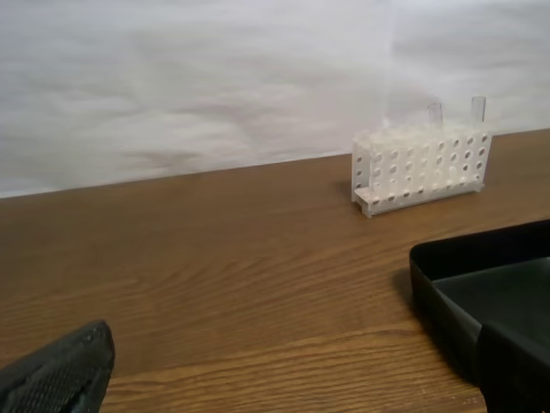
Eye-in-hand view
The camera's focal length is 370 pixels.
**Question:** Compute the depth of the tray at (528, 287) in camera coordinates.
1: 6.4 in
2: 1.4 in
3: 13.4 in
4: 3.0 in
**Answer:** 3: 13.4 in

**Question:** Compute the depth of the surface at (33, 108) in camera coordinates.
1: 21.9 in
2: 13.1 in
**Answer:** 1: 21.9 in

**Question:** Compute the depth of the surface at (519, 153) in camera coordinates.
1: 23.9 in
2: 13.0 in
**Answer:** 1: 23.9 in

**Question:** Compute the depth of the white wall at (162, 80) in camera coordinates.
1: 44.3 in
2: 22.0 in
**Answer:** 2: 22.0 in

**Question:** Compute the depth of the surface at (492, 355) in camera coordinates.
1: 1.8 in
2: 6.3 in
3: 3.4 in
**Answer:** 3: 3.4 in

**Question:** Compute the depth of the surface at (83, 145) in camera coordinates.
1: 14.7 in
2: 36.9 in
3: 23.3 in
**Answer:** 3: 23.3 in

**Question:** Nearer to camera: the surface at (457, 21), or the surface at (242, 353)?
1: the surface at (242, 353)
2: the surface at (457, 21)
**Answer:** 1: the surface at (242, 353)

**Question:** Estimate how far from the lens the surface at (512, 86) is.
1: 25.1 in
2: 17.5 in
**Answer:** 1: 25.1 in

